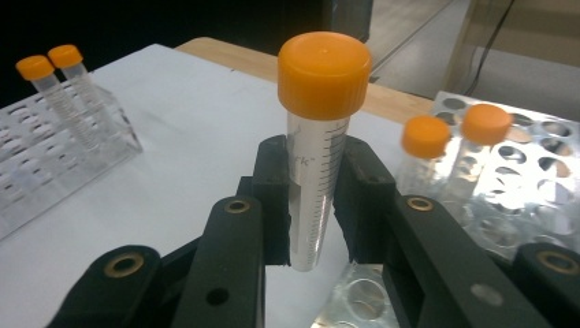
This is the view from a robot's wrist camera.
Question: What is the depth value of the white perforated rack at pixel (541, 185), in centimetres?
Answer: 18.2 centimetres

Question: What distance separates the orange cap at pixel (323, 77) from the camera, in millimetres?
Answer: 55 millimetres

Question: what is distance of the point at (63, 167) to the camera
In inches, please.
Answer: 11.0 inches

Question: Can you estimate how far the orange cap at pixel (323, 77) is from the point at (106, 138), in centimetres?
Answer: 31.5 centimetres

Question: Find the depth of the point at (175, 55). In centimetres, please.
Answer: 50.9 centimetres

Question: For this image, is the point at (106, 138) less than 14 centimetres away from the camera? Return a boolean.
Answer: False

